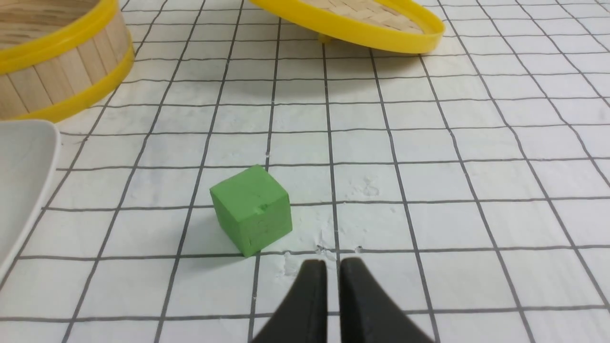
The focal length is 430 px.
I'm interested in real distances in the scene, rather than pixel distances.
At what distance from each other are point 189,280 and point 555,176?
255mm

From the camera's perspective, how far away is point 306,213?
0.928 feet

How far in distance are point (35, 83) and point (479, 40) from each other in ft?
1.346

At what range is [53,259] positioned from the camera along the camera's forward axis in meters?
0.258

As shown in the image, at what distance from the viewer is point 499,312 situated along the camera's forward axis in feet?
0.759

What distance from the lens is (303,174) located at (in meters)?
0.310

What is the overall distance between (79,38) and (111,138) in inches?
3.28

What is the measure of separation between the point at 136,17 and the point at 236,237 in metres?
0.366

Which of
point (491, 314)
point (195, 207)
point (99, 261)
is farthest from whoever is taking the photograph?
point (195, 207)

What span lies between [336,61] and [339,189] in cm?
17.7

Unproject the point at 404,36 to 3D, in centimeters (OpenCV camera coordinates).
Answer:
(7.3, -11.7, 35.3)

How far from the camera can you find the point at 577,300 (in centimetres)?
23.6

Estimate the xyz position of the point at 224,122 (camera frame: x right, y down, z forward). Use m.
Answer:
(-0.074, -0.047, 0.356)

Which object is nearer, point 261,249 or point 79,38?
point 261,249

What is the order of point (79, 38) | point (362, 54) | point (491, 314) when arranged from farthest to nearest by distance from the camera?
point (362, 54) → point (79, 38) → point (491, 314)

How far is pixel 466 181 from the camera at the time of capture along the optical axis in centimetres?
30.4

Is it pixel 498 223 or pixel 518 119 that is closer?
pixel 498 223

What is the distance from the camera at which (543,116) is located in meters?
0.357

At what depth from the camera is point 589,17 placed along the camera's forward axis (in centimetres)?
49.4

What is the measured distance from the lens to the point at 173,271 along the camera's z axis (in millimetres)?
251

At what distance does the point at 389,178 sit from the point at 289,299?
0.224 m

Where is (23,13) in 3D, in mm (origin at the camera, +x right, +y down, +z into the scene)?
(-293, -167, 435)

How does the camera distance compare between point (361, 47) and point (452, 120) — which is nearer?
point (452, 120)
